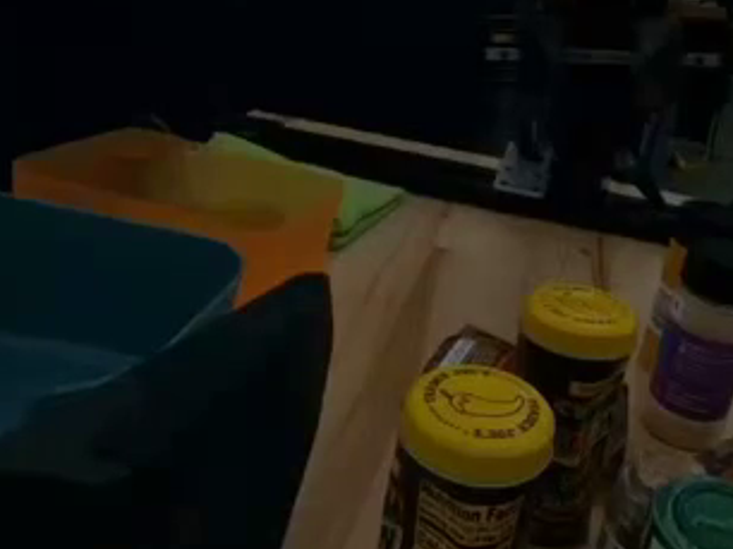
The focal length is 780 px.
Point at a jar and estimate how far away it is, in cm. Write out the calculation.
Position in the image: (480, 430)
Endpoints: (391, 475), (525, 503)
Size in the image = sqrt((525 - 391)^2 + (503 - 475)^2) = 137 px
Real size ≈ 4.4 cm
Distance from the camera = focal length * real size / size in the image = 780 * 4.4 / 137 = 25.1 cm
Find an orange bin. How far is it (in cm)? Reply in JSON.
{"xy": [132, 173], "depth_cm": 59.2}
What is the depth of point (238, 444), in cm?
7.4
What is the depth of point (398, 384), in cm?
44.8
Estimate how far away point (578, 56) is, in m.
0.575
